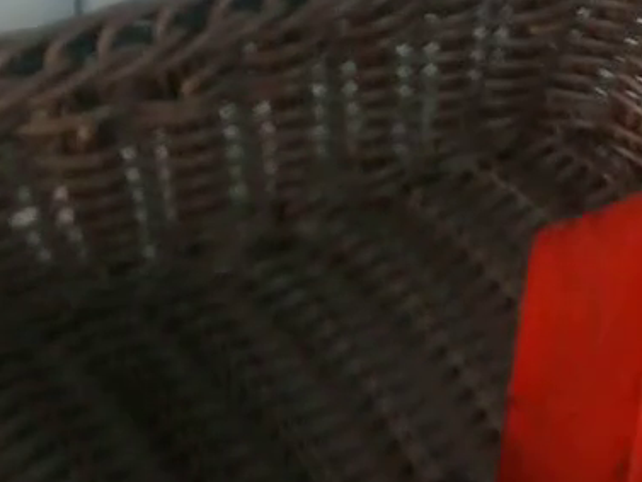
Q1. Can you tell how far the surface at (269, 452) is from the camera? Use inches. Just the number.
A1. 9.0

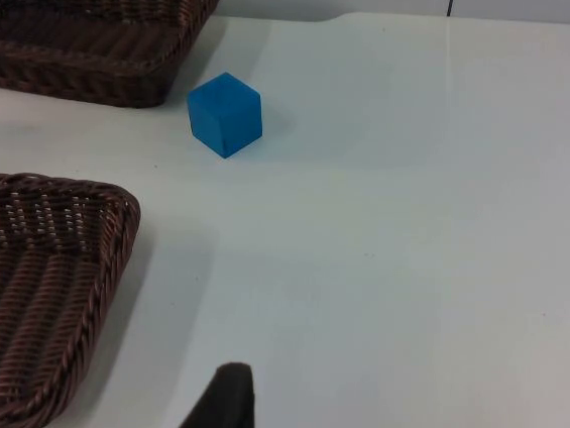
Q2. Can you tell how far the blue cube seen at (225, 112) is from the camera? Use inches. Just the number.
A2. 21.4

